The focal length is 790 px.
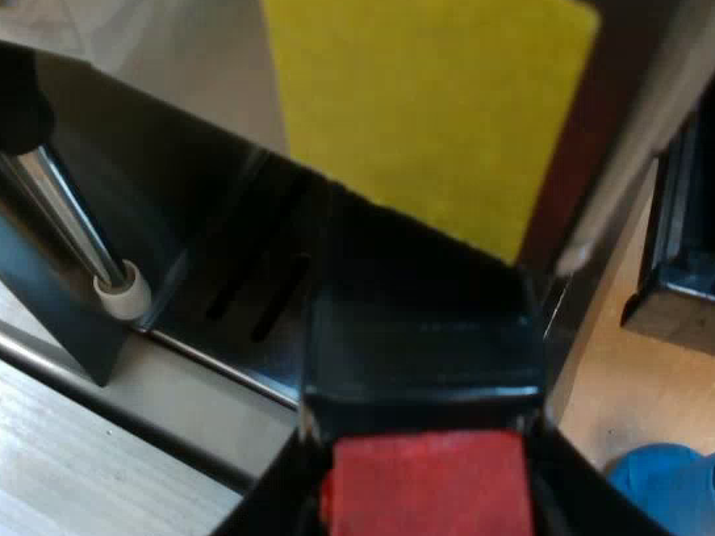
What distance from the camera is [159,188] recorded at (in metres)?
0.23

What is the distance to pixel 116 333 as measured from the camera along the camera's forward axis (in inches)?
9.92

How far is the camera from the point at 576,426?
0.998ft

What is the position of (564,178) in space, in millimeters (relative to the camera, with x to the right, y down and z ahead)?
(19, -8, 74)

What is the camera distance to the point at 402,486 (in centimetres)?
8.0

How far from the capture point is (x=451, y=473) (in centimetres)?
8.1

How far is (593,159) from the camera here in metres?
0.07

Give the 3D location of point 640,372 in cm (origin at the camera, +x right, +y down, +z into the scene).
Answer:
(11.3, 4.2, 31.5)

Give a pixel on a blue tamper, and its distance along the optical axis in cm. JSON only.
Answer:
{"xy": [695, 502], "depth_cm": 24.1}

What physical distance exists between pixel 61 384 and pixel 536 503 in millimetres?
210

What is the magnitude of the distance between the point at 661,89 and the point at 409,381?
3.8 cm

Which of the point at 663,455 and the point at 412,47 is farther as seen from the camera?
the point at 663,455

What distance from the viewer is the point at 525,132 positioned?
0.234 ft

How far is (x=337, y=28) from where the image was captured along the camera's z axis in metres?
0.07

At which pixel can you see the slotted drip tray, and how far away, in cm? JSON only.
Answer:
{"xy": [250, 300], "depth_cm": 26.7}

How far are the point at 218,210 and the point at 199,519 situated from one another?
0.10 metres

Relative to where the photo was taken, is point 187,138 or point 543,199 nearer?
point 543,199

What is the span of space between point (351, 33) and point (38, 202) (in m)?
0.13

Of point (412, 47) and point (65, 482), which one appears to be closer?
point (412, 47)

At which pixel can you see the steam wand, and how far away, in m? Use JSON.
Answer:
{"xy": [72, 227], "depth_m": 0.190}
